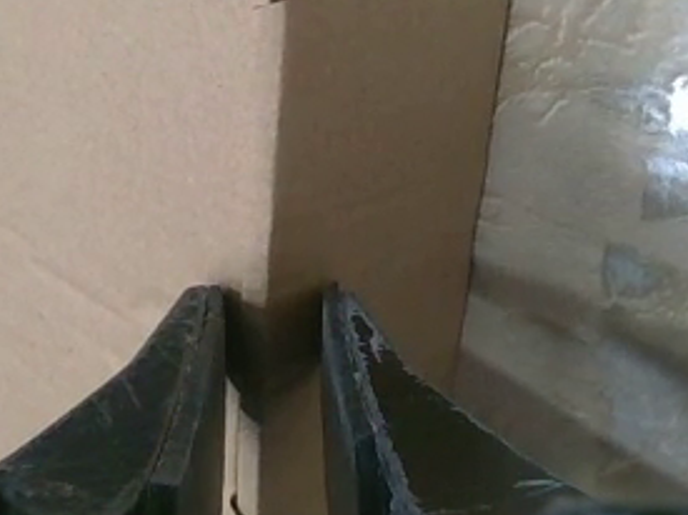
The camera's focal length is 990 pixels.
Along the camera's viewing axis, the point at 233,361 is 14.5 centimetres out.
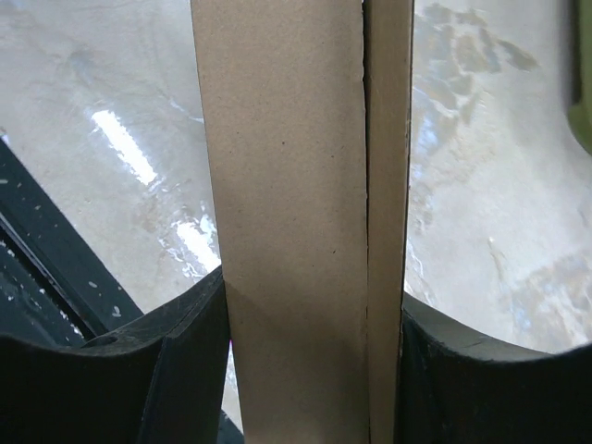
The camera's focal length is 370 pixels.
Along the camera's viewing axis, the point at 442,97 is 26.1 centimetres out.
